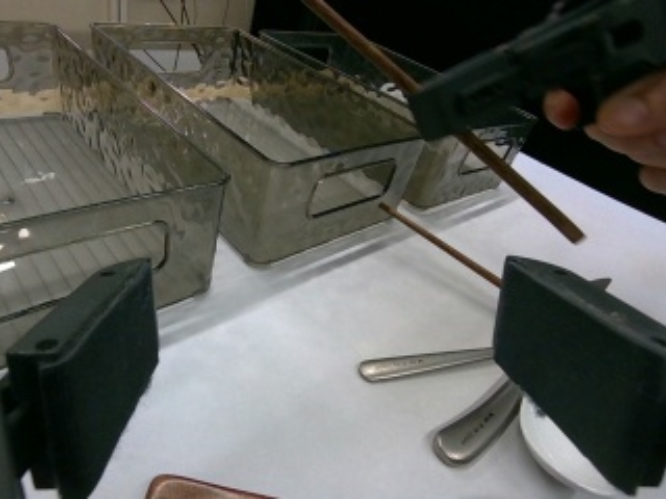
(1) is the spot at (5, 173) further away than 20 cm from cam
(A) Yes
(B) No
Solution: (A)
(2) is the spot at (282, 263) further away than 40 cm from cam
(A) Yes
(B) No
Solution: (B)
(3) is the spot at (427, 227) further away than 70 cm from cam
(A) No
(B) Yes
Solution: (A)
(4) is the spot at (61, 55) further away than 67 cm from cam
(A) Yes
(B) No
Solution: (B)
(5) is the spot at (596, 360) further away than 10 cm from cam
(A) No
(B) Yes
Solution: (A)
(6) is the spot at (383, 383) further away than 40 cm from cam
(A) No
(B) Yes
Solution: (A)
